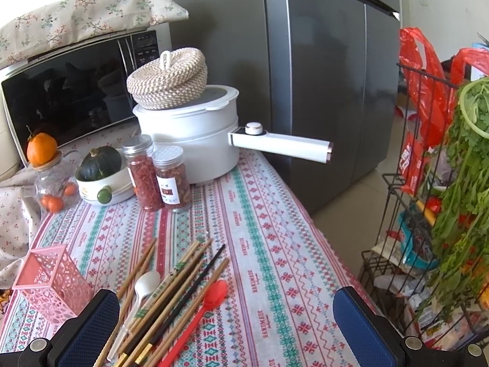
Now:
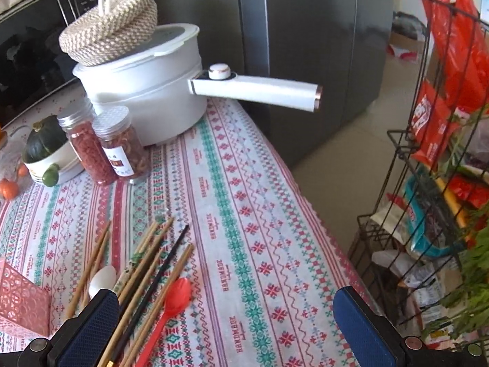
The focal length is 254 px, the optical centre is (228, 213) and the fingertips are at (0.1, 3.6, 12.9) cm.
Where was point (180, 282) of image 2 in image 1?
[217, 284]
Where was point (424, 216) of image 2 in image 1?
[412, 234]
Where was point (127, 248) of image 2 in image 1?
[171, 259]
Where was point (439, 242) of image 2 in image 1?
[427, 257]
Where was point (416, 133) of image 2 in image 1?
[403, 173]
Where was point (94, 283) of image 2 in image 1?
[140, 283]
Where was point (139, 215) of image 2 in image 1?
[182, 236]
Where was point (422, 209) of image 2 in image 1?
[410, 231]
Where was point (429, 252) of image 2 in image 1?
[417, 264]
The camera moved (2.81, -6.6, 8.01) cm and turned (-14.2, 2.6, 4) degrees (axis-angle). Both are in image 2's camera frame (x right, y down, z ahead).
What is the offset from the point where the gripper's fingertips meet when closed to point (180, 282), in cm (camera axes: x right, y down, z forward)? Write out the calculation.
Match in image 1: (217, 284)
Lens distortion: small
Corrected for the turn = (217, 284) rotated by (14.2, -2.6, -4) degrees = (209, 220)
Disparity in y = 220 - 282 = -62 px
Pixels from centre = 220 - 213 = 7 px
Depth = (focal length * move down - pixels from centre * move ahead) / disparity = (254 * (-6.6) - 7 * 8.01) / (-62) = (-1676.4 - 56.07) / (-62) = -1732.47 / (-62) = 27.9 cm
Right of the camera ≈ -5.6 cm
Down from the camera ≈ 7.9 cm
From the fingertips = (right, down, depth) - fingertips = (-5.6, 7.9, 27.9) - (0.1, 3.6, 12.9) = (-5.7, 4.3, 15.0) cm
Would the fingertips close on that exact spot? no
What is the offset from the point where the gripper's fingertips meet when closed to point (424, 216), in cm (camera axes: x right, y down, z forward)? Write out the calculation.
Match in image 1: (412, 234)
Lens distortion: large, but it has little effect on this depth
Corrected for the turn = (412, 234) rotated by (14.2, -2.6, -4) degrees = (397, 159)
Disparity in y = 159 - 216 = -57 px
Pixels from centre = 159 - 213 = -54 px
Depth = (focal length * move down - pixels from centre * move ahead) / disparity = (254 * (-6.6) - (-54) * 8.01) / (-57) = (-1676.4 - (-432.54)) / (-57) = -1243.86 / (-57) = 21.8 cm
Right of the camera ≈ 21.6 cm
Down from the camera ≈ 0.4 cm
From the fingertips = (right, down, depth) - fingertips = (21.6, 0.4, 21.8) - (0.1, 3.6, 12.9) = (21.5, -3.2, 8.9) cm
Would the fingertips close on that exact spot? no
